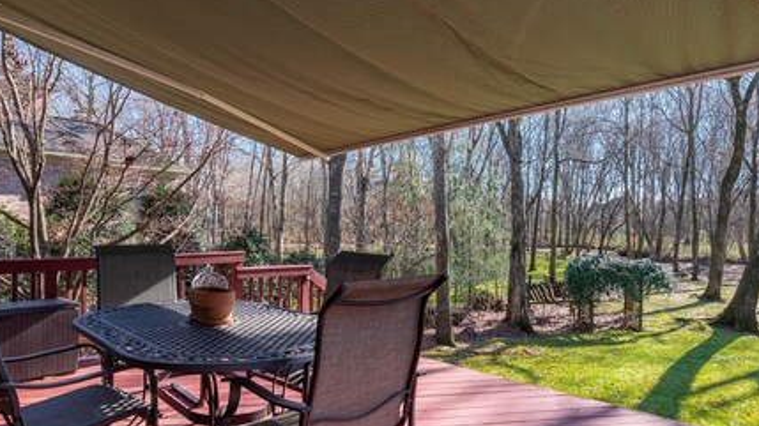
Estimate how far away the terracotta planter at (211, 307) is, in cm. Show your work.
Edge pixels: (189, 306), (234, 306)
Actual span ≈ 21.6 cm
Span in pixels = 234 − 189 = 45 px
Focal length ≈ 550 px
Distance from the camera = focal length × actual span ÷ span in pixels = 550 × 21.6 ÷ 45 = 264.0 cm
